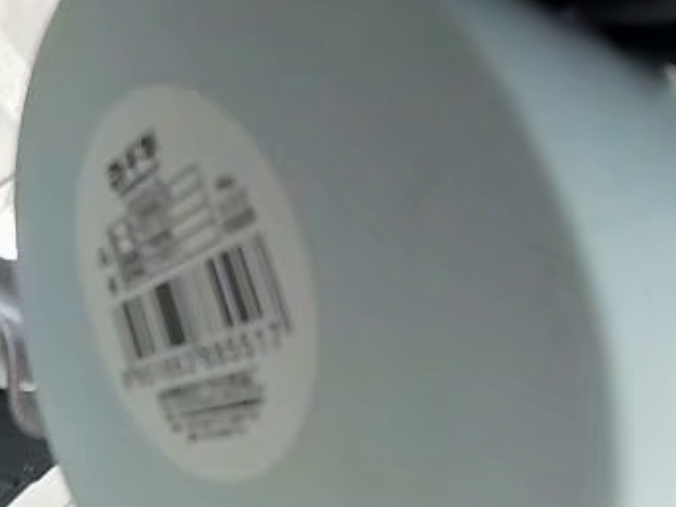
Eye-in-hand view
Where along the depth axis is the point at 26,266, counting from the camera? Roughly 8.6cm
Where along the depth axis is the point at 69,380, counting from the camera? Roughly 8.5cm
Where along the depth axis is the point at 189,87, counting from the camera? Roughly 6.4cm
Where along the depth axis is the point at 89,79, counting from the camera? Roughly 7.2cm
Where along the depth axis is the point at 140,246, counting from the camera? Roughly 7.0cm
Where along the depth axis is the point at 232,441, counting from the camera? Roughly 6.7cm
